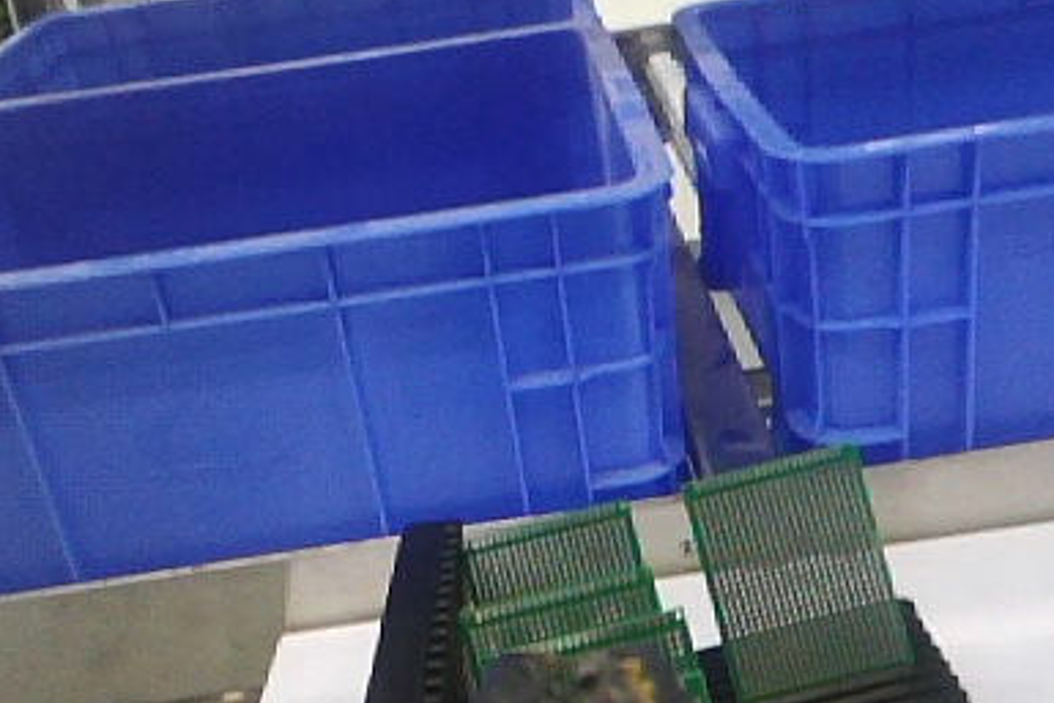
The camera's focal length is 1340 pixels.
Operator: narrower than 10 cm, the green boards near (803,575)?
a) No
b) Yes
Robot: b) Yes
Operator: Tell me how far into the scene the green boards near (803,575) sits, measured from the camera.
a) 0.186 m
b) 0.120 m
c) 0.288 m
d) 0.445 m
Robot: d) 0.445 m
